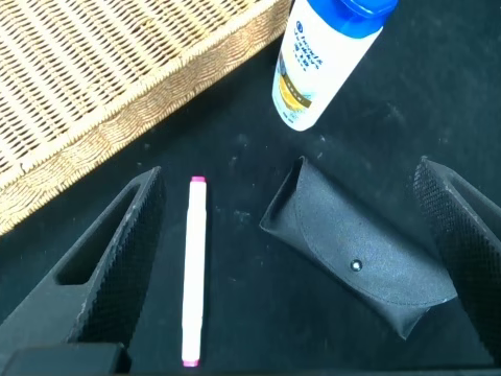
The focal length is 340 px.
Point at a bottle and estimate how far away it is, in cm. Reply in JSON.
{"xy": [335, 26], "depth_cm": 17.8}
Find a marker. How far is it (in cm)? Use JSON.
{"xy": [196, 222], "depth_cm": 28.6}
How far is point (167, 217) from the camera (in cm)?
29.3
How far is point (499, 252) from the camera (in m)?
0.078
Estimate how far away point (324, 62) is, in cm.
20.8
